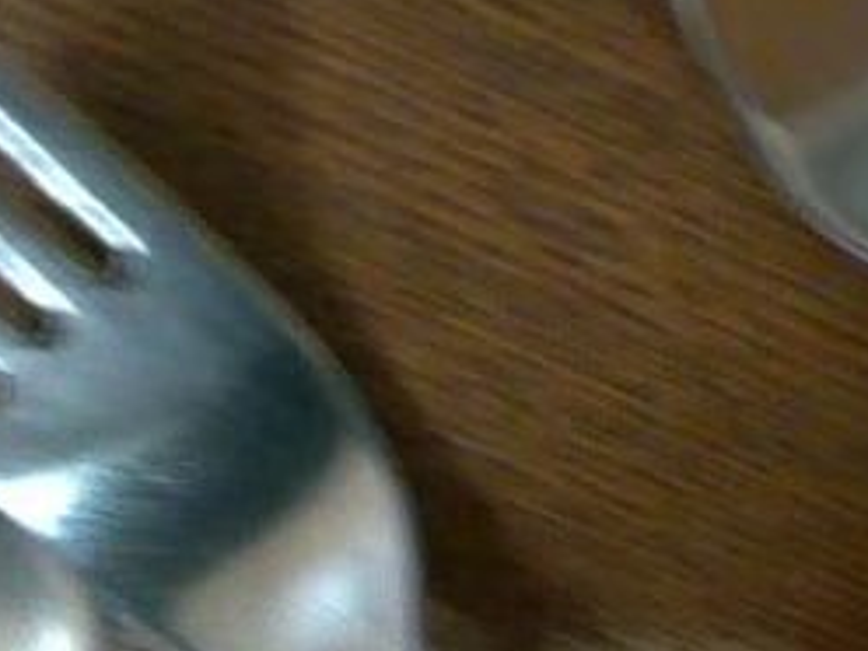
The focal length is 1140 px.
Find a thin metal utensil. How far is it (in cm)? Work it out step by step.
Pixel: (173, 446)
Edge pixels: (102, 588), (308, 337)
Size in the image = √((308 - 102)² + (588 - 337)²) = 325 px
Actual size ≈ 2.6 cm
Distance from the camera = focal length · actual size / size in the image = 1140 · 2.6 / 325 = 9.1 cm
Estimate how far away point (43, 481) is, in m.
0.089
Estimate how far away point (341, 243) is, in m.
0.086
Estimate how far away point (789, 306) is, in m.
0.087
